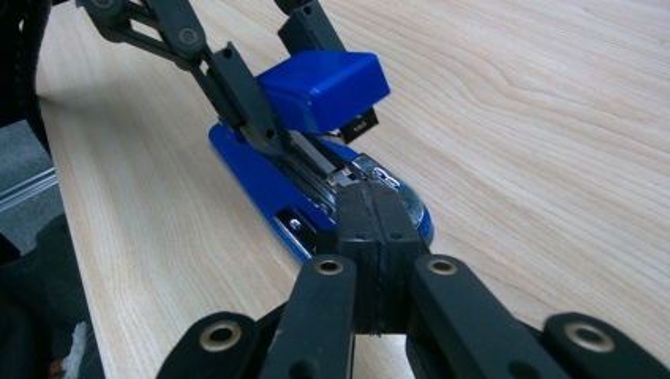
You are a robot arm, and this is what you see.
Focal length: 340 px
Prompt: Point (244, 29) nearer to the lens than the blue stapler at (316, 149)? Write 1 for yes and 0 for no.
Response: 0

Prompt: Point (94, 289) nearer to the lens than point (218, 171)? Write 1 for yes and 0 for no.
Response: 1

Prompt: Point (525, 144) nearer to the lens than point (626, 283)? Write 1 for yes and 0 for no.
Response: 0

